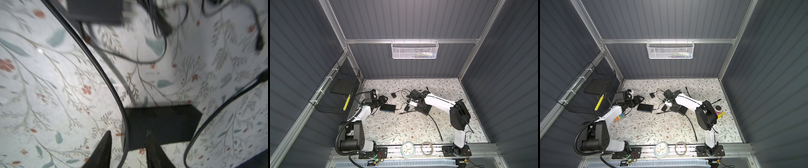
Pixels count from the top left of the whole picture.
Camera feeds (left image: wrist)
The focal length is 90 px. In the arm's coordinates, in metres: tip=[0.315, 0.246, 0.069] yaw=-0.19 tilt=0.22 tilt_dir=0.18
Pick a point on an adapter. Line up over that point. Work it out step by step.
Adapter: at (94, 11)
Spot straight below the gripper: (121, 108)
Error right in the image: about -0.022 m
Error up in the image: about 0.105 m
Image right, in the arm's axes = (cos(yaw), sin(yaw)) = (cos(-0.19), sin(-0.19)) = (0.982, -0.189)
Image up, in the arm's axes = (-sin(yaw), cos(yaw)) = (0.189, 0.982)
Move = error right * image right + error up * image up = -0.022 * (0.982, -0.189) + 0.105 * (0.189, 0.982) = (-0.002, 0.107) m
New position = tip + move = (0.315, 0.246) + (-0.002, 0.107) = (0.313, 0.353) m
Distance to move = sqrt((-0.002)^2 + 0.107^2) = 0.107 m
Lined up to begin with (within 0.02 m)? 0.107 >= 0.02, so no
